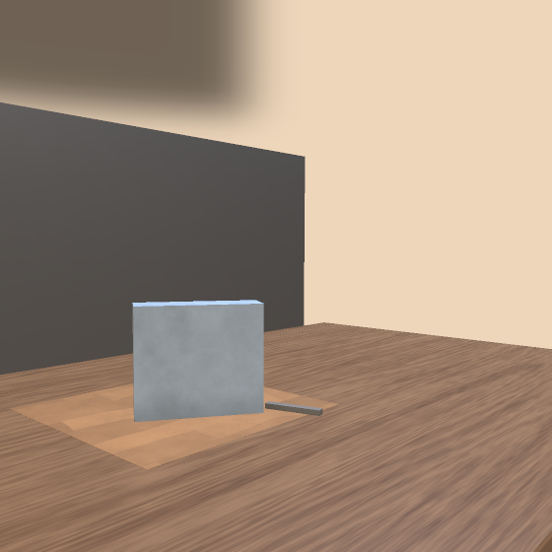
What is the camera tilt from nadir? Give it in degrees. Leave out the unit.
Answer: 87
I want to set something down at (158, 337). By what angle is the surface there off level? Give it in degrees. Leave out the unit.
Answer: 90
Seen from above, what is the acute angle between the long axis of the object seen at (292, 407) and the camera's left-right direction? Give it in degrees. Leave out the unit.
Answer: 25
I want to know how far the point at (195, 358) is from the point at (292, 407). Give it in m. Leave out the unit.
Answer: 0.15
